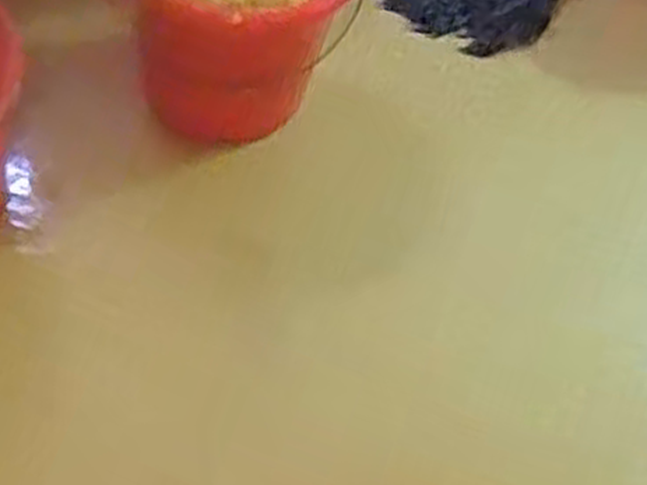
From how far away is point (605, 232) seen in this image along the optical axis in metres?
1.659

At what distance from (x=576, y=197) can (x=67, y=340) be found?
842 millimetres

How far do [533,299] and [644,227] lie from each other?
206 mm

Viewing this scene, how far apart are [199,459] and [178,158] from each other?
44.9 cm

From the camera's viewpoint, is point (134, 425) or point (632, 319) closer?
point (134, 425)

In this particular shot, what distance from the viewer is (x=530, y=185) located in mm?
1660

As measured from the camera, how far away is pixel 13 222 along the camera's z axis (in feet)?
4.651

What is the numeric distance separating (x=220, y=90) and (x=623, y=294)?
715mm

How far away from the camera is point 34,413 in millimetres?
1363

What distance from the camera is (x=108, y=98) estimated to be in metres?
1.458

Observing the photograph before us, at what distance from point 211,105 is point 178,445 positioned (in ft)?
1.637

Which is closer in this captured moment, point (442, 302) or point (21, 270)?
point (21, 270)

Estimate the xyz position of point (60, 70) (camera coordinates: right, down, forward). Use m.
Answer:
(-0.397, -0.260, 1.456)

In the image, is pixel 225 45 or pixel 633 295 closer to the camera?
pixel 225 45

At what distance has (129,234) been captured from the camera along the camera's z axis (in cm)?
151.4

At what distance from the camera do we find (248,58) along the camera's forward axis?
53.35 inches

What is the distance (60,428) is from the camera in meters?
1.363

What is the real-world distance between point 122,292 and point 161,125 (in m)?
0.266

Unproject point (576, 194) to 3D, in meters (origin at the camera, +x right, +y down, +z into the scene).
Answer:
(0.402, -0.077, 1.666)

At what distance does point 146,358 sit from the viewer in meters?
1.487

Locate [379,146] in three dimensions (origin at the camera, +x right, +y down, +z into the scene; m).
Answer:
(0.090, -0.159, 1.659)
